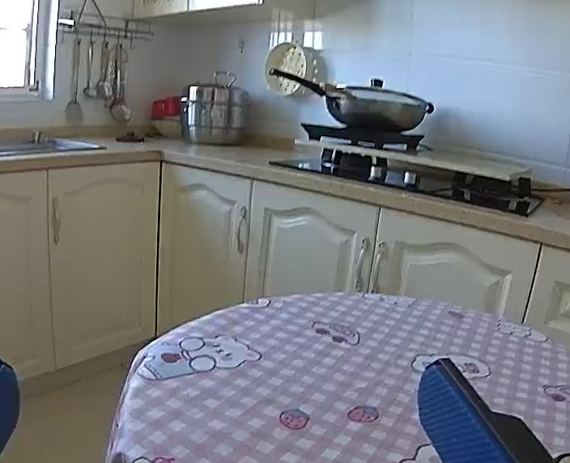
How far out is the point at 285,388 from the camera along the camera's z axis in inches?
18.71

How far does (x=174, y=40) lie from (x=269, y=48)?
0.540m

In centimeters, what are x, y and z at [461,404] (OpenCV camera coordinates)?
(4.1, 3.9, 10.4)

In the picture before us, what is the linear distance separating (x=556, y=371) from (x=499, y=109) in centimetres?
118.7

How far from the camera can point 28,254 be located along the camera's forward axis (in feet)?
4.336

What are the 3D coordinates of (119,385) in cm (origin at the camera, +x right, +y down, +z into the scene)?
(-56.0, 53.9, 160.3)

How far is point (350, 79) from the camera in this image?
71.68 inches

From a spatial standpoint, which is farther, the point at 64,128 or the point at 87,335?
the point at 64,128

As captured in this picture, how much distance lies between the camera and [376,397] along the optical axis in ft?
1.546

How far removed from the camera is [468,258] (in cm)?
108.8

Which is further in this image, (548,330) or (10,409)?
(548,330)

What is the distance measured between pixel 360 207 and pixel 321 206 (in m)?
0.119

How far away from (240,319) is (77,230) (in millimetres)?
1021

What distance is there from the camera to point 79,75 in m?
1.917

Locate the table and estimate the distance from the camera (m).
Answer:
(347, 457), 0.376 m

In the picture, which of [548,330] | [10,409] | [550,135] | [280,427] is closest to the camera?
[10,409]

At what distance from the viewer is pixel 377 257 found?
1233 mm

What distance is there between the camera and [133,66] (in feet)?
6.915
